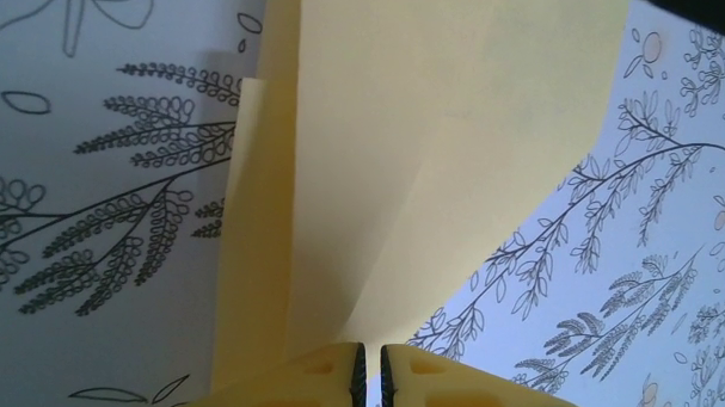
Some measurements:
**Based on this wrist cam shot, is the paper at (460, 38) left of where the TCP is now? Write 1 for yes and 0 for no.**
0

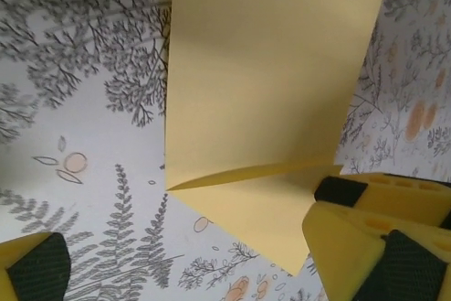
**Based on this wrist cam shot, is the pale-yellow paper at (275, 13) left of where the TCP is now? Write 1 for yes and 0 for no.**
0

